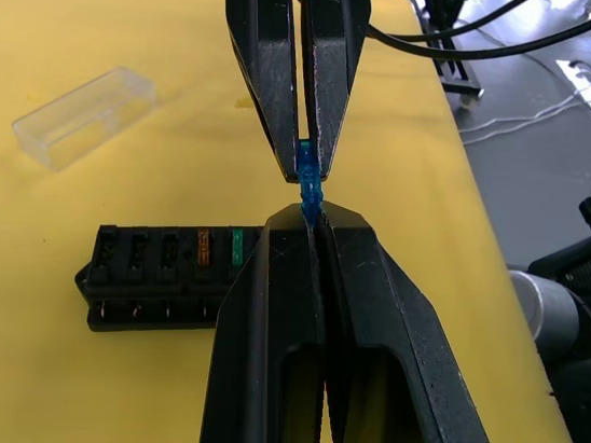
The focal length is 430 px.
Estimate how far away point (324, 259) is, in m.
0.074
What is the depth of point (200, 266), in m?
0.194
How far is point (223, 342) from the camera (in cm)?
6.2
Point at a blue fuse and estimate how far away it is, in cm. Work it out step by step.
Position in the image: (305, 170)
Edges: (304, 139), (315, 224)
Size in pixels = √((315 - 304)² + (224 - 139)²) = 86 px
Physical size ≈ 1.8 cm
Distance = focal length · physical size / size in pixels = 430 · 1.8 / 86 = 9.0 cm
